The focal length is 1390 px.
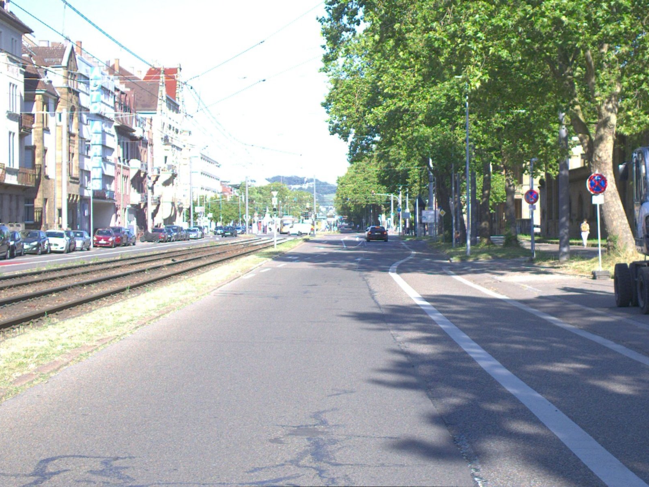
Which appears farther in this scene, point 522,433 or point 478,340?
point 478,340

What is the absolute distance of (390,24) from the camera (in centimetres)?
4137

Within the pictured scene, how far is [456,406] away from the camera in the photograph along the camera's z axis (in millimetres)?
11737

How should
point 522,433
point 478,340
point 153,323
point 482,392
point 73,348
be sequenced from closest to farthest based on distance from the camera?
point 522,433, point 482,392, point 73,348, point 478,340, point 153,323

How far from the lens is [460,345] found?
1804 cm

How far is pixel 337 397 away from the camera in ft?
40.5

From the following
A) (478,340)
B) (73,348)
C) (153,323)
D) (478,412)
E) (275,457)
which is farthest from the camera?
(153,323)

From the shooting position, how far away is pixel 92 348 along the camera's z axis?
1608cm

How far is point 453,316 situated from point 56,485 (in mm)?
16008

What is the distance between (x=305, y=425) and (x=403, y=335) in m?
8.92

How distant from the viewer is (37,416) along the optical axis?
10816 millimetres

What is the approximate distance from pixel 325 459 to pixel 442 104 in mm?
61903

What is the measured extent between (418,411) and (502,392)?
1598 mm

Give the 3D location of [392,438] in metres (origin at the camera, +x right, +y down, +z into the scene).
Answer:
(0.49, 1.39, 10.00)

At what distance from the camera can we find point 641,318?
74.2 ft

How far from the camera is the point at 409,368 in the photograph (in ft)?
49.2

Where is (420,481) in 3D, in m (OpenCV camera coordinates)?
(0.58, 1.41, 8.31)

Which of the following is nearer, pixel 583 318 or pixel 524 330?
pixel 524 330

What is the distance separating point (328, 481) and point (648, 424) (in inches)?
144

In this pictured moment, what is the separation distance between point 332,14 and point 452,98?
87.3 feet

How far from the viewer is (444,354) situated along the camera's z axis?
16.6 metres

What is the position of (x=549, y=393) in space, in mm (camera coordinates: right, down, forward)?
(2102, 1386, 12938)

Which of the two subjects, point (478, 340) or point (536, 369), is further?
point (478, 340)
